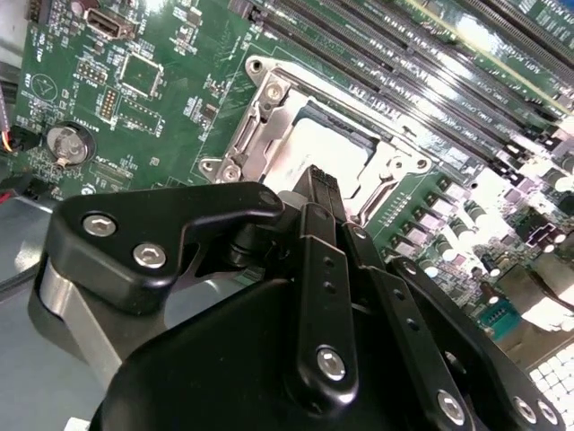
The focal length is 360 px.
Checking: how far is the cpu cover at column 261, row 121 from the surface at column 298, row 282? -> Around 0.103 m, point to point.
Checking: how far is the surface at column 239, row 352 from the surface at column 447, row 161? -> Around 0.153 m, point to point.
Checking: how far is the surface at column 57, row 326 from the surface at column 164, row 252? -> Around 0.030 m, point to point.
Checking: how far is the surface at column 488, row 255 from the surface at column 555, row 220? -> Around 0.039 m, point to point.
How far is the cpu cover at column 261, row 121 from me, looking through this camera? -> 0.167 m, roughly.
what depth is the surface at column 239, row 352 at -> 0.066 m.
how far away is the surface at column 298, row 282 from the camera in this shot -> Its depth is about 0.084 m.
